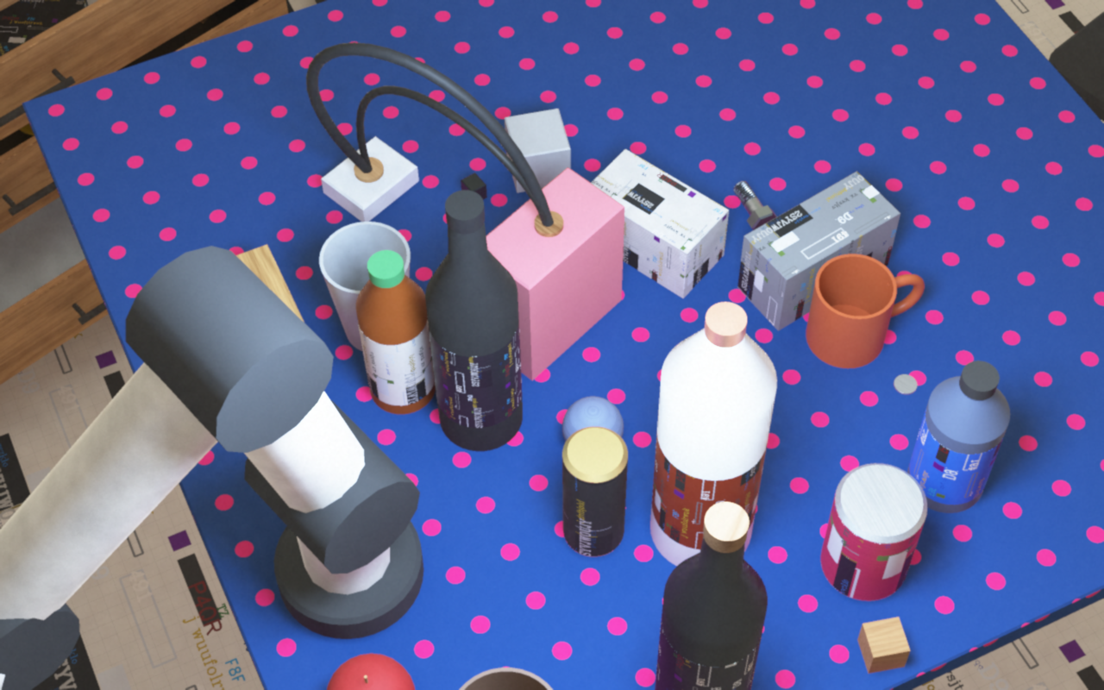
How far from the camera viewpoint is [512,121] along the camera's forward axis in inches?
68.39

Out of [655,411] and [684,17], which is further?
[684,17]

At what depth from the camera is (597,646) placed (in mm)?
1476

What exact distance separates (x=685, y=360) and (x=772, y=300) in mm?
336

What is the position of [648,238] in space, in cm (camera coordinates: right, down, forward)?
(8.9, -9.9, 164.8)

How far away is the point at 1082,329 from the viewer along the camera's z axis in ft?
5.43

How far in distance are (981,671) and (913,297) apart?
0.95 meters

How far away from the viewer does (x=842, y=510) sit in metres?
1.42

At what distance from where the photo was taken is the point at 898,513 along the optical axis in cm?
142.0

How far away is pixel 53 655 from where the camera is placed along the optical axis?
1.39m

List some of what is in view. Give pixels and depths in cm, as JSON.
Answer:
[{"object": "box", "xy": [812, 242], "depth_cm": 161.4}]

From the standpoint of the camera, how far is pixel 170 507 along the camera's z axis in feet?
8.41

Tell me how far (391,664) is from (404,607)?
0.273 ft

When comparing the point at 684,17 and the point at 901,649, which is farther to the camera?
the point at 684,17

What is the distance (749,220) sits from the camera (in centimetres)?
171.4

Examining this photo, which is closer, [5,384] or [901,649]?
[901,649]

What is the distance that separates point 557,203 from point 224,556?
1.383ft

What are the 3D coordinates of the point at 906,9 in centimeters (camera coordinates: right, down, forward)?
(37.9, -35.9, 189.5)
